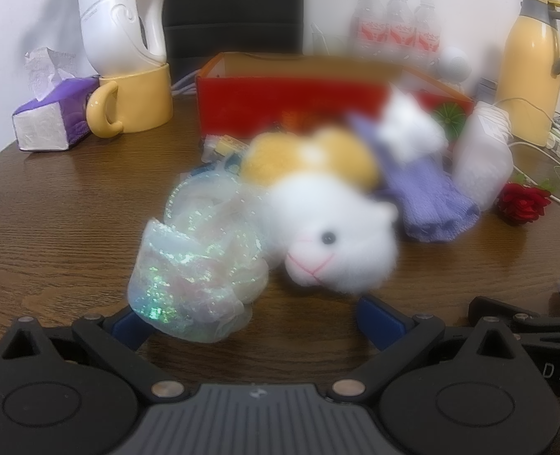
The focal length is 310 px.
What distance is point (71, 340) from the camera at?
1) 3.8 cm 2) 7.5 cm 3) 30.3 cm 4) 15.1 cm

2

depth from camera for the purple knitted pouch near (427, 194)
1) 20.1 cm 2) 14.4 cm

1

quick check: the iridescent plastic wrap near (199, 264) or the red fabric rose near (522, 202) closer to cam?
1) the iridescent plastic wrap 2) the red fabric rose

1

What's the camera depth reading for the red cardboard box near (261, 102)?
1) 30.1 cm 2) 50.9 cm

1

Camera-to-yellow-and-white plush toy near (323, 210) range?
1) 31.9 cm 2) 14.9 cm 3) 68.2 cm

2

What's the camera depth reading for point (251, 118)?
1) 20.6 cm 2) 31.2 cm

2

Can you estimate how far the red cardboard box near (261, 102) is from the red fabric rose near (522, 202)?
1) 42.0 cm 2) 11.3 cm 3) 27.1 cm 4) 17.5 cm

3

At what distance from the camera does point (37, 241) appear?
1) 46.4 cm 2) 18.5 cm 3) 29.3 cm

2

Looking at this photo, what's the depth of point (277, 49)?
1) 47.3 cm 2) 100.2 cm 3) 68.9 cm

1

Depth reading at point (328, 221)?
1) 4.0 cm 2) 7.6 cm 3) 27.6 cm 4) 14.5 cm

4

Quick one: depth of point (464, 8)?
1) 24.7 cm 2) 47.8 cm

2

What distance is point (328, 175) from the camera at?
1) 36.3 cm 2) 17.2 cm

2

